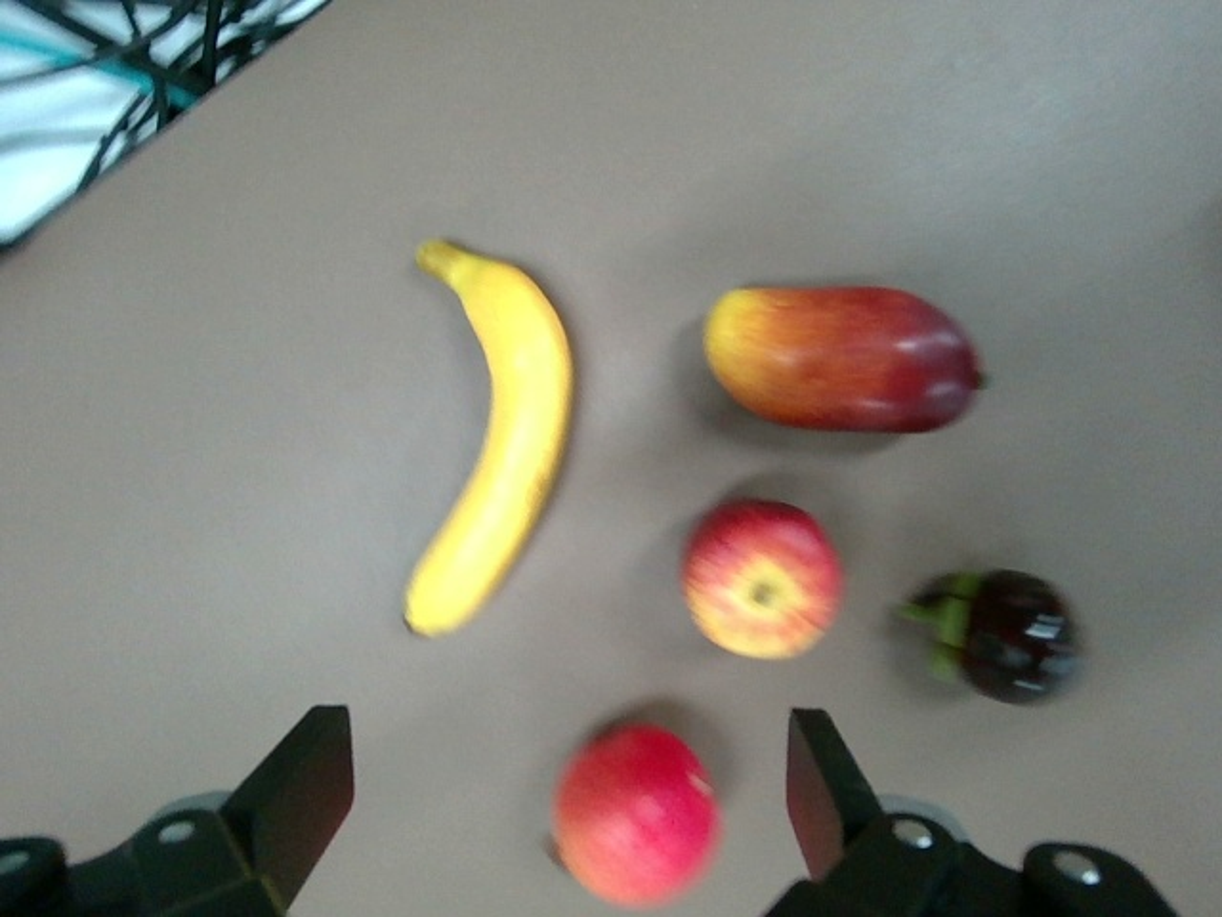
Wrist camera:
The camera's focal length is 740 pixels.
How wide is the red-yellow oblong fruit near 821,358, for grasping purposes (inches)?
Looks like 2.3 in.
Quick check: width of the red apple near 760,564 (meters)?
Something like 0.069 m.
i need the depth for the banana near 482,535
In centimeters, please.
Close to 34.6 cm.
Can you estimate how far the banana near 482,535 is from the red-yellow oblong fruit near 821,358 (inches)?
~6.7 in
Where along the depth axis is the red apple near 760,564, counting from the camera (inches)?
Close to 12.3 in.
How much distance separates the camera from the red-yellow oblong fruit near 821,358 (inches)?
About 12.1 in.
